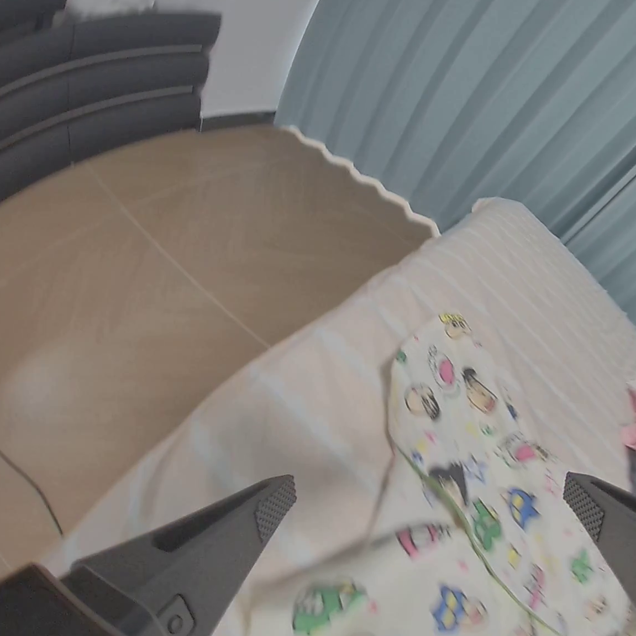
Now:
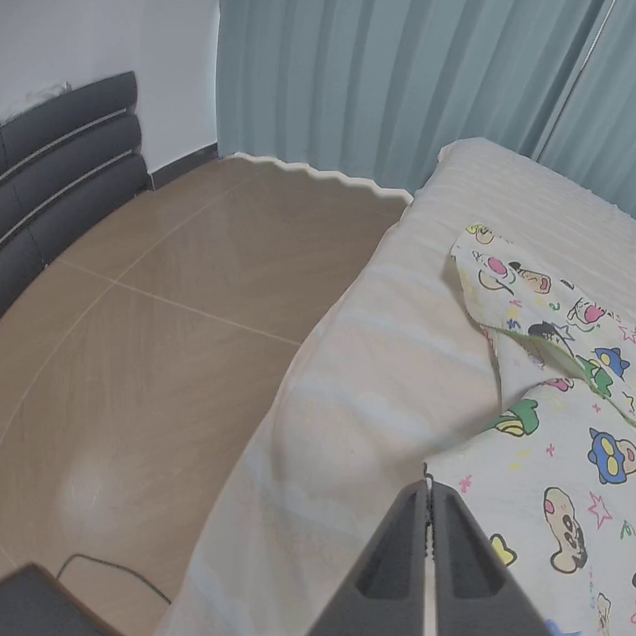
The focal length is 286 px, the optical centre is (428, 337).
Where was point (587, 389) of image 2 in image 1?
[464, 542]
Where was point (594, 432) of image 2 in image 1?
[444, 588]
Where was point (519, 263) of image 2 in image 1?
[475, 371]
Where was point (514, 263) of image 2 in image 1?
[469, 370]
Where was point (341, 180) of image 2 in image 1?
[378, 190]
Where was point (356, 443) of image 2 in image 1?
hidden
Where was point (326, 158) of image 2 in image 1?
[371, 165]
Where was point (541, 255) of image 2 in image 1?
[509, 362]
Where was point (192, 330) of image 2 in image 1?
[172, 289]
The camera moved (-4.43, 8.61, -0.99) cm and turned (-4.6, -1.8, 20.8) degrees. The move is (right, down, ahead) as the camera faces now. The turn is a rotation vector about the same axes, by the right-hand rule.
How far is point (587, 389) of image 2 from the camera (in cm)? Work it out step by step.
In image 1: (464, 542)
Lens distortion: too large to triangulate
Depth ≈ 21.5 cm
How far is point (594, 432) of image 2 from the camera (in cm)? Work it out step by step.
In image 1: (444, 588)
Lens distortion: too large to triangulate
Depth ≈ 18.9 cm
